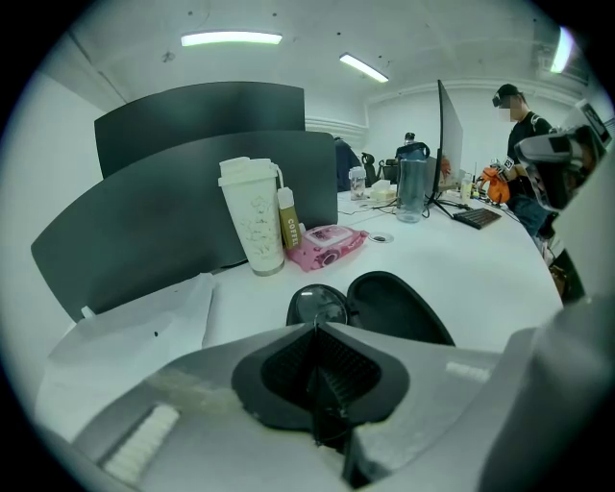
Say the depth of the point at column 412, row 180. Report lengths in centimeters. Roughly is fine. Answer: 36
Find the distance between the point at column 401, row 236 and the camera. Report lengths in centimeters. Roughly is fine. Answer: 35
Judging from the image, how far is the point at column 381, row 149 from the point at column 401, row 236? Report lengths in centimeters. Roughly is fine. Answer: 368
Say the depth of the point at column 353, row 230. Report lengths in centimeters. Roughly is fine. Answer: 32
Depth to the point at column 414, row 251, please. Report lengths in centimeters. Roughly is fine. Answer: 28
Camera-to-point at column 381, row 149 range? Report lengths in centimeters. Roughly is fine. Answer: 281
